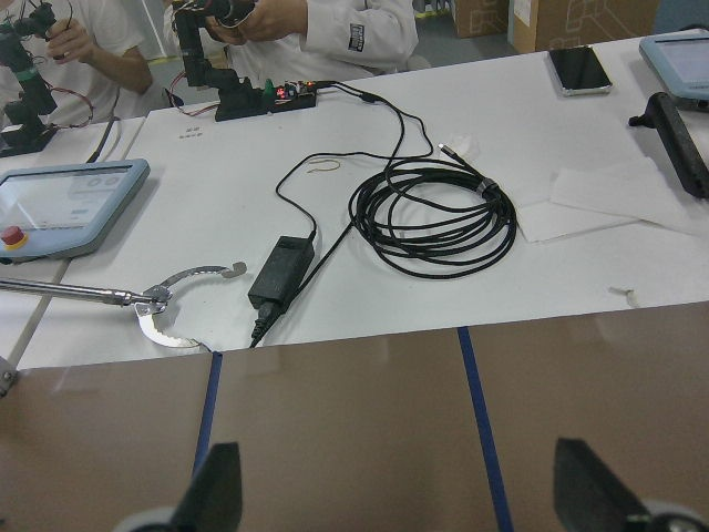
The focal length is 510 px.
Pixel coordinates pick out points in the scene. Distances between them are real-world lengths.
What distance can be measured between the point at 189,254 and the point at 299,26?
2.176 ft

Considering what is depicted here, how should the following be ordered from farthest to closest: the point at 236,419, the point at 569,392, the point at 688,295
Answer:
the point at 688,295
the point at 236,419
the point at 569,392

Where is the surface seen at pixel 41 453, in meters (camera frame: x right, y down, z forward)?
(-0.284, 0.170, 0.453)

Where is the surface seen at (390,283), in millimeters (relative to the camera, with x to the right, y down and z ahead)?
(37, 25, 633)

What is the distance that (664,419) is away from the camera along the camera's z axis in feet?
1.280

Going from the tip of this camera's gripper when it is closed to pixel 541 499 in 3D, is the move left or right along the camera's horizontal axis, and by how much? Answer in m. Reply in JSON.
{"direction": "right", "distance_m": 0.118}

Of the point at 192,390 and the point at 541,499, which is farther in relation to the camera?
the point at 192,390

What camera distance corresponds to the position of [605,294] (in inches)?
22.43

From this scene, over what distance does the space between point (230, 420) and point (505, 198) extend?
449mm

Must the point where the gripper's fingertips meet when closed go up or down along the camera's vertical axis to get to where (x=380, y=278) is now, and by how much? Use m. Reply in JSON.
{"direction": "up", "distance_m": 0.040}

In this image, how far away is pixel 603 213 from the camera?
657mm

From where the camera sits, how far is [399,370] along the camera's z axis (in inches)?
17.93

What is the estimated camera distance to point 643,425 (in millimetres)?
390

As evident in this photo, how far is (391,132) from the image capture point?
866 millimetres

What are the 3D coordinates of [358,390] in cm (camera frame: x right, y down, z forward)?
(-0.2, 11.2, 44.8)

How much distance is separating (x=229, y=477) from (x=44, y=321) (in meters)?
0.665

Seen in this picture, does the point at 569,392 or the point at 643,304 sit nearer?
the point at 569,392

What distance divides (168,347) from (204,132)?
500mm

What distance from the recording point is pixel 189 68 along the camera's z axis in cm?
97.9

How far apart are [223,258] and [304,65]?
0.660 meters

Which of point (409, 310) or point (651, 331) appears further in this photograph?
point (409, 310)

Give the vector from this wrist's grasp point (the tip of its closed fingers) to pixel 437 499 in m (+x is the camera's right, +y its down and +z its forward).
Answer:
(0.045, 0.114, 0.218)

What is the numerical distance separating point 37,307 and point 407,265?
1.650 ft

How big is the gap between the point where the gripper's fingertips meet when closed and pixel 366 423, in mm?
276

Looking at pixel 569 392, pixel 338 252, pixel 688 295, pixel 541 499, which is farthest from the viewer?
pixel 338 252

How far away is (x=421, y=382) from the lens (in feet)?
1.457

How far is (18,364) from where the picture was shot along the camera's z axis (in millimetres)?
631
